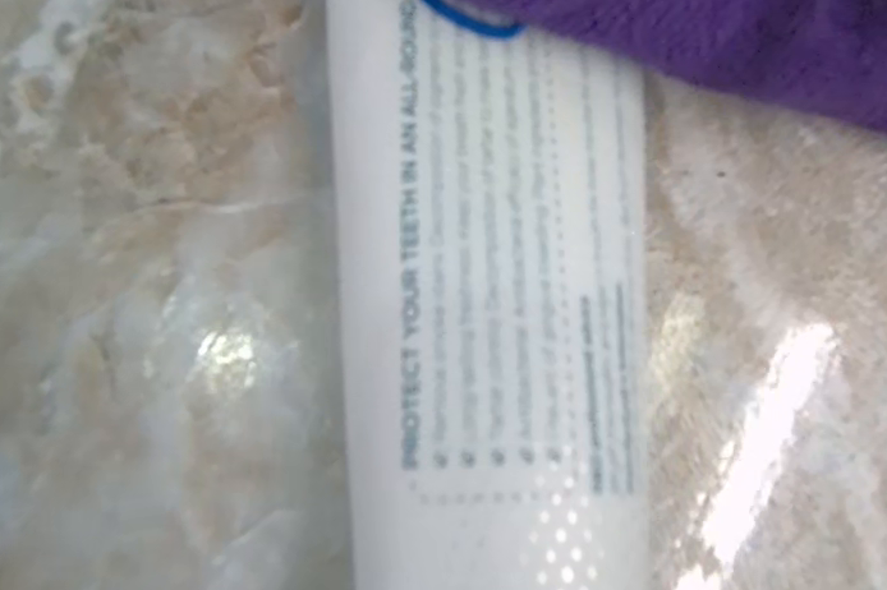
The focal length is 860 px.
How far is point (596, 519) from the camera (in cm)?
8.1
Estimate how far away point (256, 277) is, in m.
0.106
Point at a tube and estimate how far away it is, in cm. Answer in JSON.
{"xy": [491, 190], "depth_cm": 8.9}
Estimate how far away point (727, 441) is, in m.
0.113
